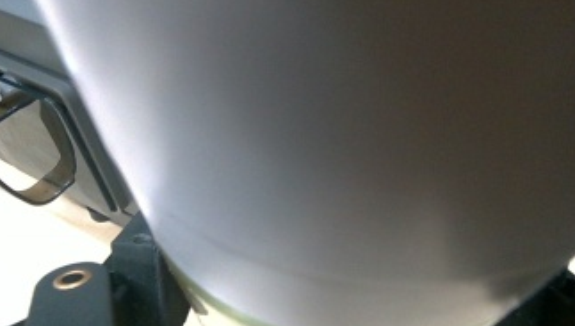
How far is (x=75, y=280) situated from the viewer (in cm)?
6.4

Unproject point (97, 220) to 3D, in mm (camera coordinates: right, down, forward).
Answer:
(-116, 35, 233)

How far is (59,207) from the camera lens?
240 mm

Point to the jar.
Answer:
[371,139]

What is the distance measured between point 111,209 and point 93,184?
0.058 feet

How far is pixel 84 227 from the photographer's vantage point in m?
0.232

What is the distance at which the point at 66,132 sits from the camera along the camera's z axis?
0.532 feet

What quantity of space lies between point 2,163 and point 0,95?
130 mm

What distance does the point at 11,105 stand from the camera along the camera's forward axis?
15.5 centimetres

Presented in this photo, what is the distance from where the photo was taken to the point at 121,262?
2.84 inches

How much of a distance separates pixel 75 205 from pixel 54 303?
20.8 centimetres

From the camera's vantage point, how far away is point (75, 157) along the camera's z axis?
0.174 meters

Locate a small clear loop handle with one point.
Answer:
[16, 150]

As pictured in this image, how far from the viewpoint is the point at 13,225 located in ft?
0.754

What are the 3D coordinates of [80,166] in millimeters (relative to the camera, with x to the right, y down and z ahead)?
(-96, 2, 179)
